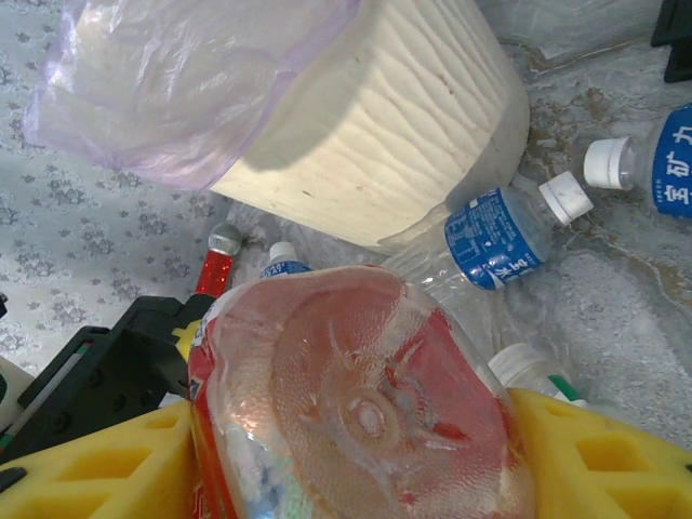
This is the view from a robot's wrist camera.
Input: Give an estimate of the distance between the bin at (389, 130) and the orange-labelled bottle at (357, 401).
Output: Close to 21.4cm.
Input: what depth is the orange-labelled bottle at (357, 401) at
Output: Somewhere near 7.3cm.
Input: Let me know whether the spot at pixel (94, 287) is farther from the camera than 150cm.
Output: nope
